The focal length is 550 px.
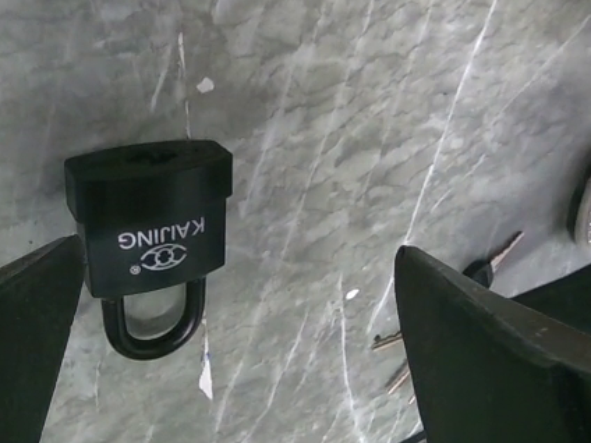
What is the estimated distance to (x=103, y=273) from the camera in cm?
18.5

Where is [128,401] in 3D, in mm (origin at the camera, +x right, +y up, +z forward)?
(-74, -80, 241)

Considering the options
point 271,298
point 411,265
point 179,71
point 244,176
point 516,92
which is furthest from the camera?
point 516,92

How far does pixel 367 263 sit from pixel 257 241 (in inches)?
2.88

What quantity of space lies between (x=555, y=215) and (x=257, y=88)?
0.255m

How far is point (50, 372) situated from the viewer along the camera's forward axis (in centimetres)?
12.6

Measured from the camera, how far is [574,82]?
1.107 ft

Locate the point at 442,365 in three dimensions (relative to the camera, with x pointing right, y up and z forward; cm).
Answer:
(3.0, -2.9, 11.4)

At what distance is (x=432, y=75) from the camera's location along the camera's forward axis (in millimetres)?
269

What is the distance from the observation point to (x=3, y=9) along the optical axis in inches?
6.24

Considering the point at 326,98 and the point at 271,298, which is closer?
the point at 326,98

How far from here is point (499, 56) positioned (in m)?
0.291

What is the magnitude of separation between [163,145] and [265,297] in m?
0.097

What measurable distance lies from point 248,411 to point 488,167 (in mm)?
190

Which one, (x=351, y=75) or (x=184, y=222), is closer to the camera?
(x=184, y=222)

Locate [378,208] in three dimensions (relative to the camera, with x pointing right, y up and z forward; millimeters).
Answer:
(42, 7, 282)

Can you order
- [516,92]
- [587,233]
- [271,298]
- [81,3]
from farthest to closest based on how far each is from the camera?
[587,233] → [516,92] → [271,298] → [81,3]

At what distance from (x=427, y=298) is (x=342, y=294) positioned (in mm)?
169

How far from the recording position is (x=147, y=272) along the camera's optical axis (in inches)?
7.55

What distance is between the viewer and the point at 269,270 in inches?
10.13

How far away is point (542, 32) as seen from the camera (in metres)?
0.303

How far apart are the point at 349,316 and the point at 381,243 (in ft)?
0.144

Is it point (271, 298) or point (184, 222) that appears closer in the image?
point (184, 222)
